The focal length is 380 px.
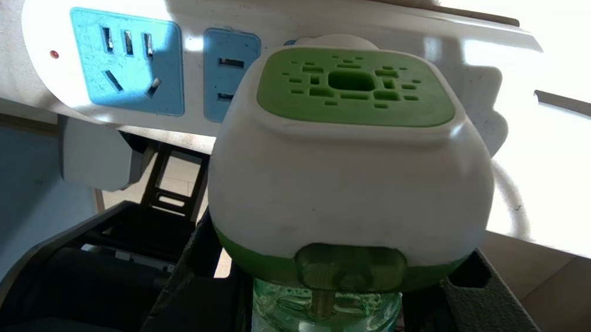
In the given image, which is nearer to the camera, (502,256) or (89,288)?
(89,288)

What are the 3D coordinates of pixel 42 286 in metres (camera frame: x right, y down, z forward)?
(-0.253, 0.121, 0.369)

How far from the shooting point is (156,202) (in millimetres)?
776

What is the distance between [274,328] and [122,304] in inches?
14.08

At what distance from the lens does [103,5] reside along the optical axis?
143 mm

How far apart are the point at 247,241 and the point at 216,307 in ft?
0.049

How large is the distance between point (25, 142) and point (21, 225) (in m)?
0.316

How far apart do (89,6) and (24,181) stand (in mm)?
1136

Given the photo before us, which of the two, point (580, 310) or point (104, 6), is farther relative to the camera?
point (580, 310)

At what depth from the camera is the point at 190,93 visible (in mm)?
162

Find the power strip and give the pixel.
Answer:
(121, 61)

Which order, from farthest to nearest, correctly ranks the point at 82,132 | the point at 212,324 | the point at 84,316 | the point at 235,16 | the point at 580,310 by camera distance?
the point at 580,310, the point at 82,132, the point at 84,316, the point at 235,16, the point at 212,324

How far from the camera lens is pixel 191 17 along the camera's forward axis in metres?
0.142

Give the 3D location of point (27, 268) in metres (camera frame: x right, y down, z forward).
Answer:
(-0.273, 0.105, 0.376)

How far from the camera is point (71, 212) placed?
104.7 centimetres

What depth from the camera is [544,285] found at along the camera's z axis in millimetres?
1549

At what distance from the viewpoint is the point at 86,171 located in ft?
3.170

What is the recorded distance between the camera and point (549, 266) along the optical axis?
1461 mm
